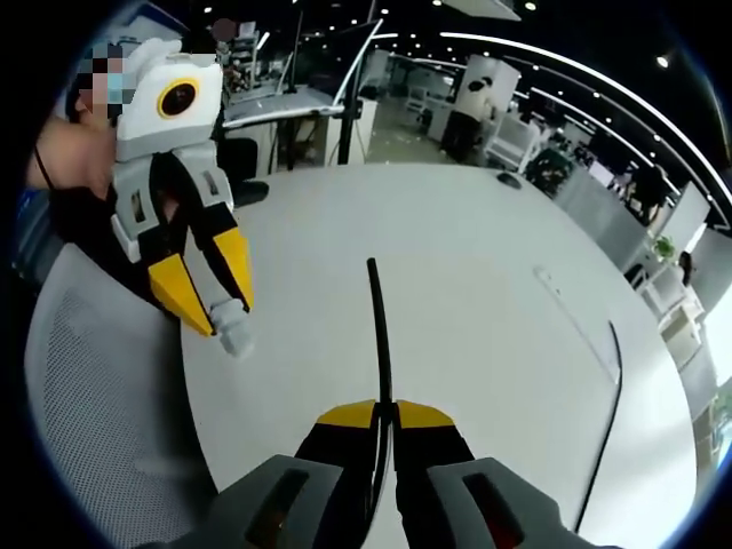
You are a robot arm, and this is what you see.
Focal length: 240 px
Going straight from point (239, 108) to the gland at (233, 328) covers 67.0 centimeters.
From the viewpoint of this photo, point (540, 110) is 200.4 centimeters away.
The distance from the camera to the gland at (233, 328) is 10.8 centimeters.
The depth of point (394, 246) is 37.4 centimeters.
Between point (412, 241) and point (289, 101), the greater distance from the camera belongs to point (289, 101).
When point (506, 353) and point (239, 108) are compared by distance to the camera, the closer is point (506, 353).
